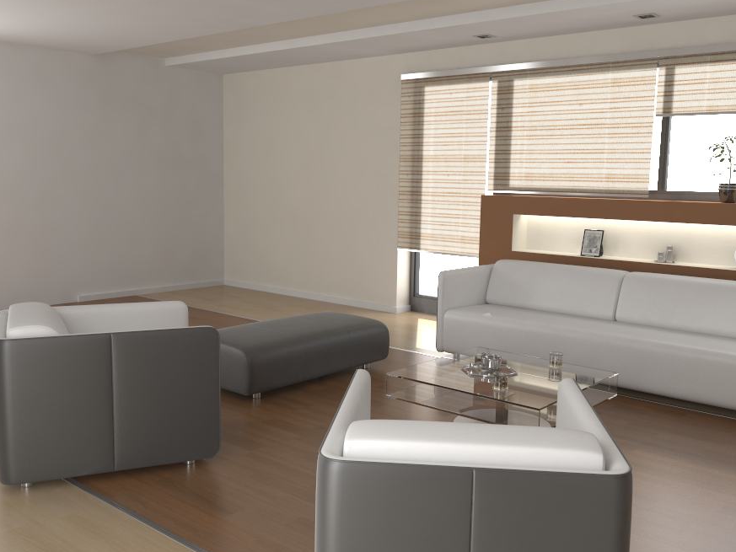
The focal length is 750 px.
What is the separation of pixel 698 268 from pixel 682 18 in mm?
1806

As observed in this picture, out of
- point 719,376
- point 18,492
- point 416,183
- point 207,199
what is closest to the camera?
point 18,492

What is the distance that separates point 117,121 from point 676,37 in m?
5.47

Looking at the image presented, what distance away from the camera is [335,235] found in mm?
7895

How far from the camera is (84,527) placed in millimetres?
2818

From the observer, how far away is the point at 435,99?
690 cm

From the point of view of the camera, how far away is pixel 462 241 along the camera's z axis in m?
6.84

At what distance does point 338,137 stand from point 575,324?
367 centimetres

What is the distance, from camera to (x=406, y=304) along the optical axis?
757cm

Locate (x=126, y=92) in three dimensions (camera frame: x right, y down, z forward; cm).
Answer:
(-256, -195, 795)

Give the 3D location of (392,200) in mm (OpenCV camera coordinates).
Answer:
(240, -747, 7356)

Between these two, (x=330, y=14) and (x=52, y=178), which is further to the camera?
(x=52, y=178)

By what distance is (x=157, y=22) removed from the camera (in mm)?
5903

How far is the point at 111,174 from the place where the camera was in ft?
26.0

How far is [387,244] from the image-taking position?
7.45 meters

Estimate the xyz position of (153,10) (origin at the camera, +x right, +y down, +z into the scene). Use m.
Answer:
(-1.57, -1.94, 5.48)

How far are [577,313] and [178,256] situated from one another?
195 inches

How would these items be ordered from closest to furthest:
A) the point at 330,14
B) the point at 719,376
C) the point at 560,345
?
1. the point at 719,376
2. the point at 560,345
3. the point at 330,14

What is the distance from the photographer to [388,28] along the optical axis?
6.21 metres

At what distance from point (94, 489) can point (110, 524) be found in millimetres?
364

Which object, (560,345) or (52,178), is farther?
(52,178)

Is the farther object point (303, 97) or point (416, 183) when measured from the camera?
point (303, 97)

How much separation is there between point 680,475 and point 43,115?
6.51 m
